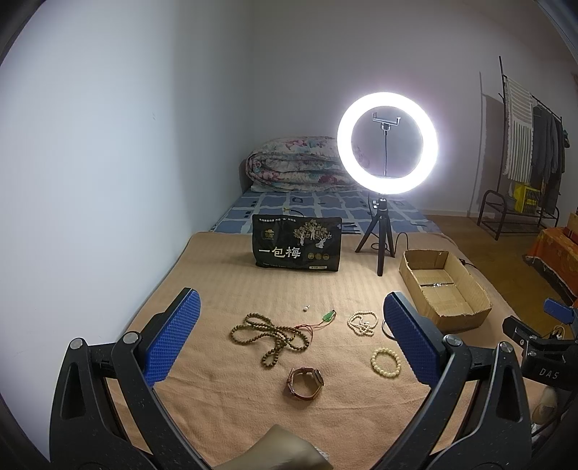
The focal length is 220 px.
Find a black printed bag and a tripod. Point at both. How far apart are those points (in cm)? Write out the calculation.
Black printed bag: pixel (293, 242), depth ≈ 58.6 cm
Tripod: pixel (382, 216), depth ≈ 56.9 cm
Offset in the image plane ≈ 25.1 cm
Depth offset = 58.6 - 56.9 = 1.7 cm
Straight-line distance = sqrt(offset in the image plane^2 + depth offset^2) = sqrt(25.1^2 + 1.7^2) = 25.2 cm
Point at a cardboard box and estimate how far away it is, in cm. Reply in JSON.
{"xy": [446, 294], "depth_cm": 45.0}
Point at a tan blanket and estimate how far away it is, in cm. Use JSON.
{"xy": [217, 392], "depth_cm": 27.6}
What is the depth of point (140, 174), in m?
0.451
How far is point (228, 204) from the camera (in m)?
1.132
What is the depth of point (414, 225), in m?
0.888
